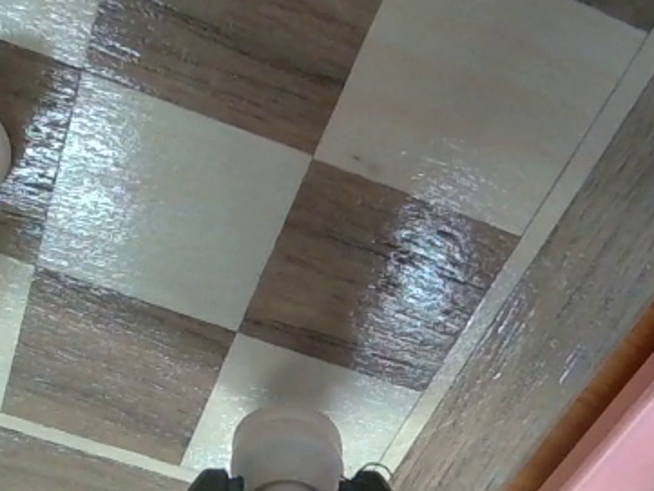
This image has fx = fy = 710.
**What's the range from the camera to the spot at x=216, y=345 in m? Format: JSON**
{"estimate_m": 0.106}

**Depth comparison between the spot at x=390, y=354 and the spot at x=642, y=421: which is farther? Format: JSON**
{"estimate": "spot at x=642, y=421"}

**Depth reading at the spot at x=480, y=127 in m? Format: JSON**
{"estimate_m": 0.091}

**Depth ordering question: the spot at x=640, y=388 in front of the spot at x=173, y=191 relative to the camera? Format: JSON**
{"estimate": false}

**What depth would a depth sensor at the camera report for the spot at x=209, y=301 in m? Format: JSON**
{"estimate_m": 0.102}

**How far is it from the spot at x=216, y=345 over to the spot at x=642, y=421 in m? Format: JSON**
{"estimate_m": 0.089}

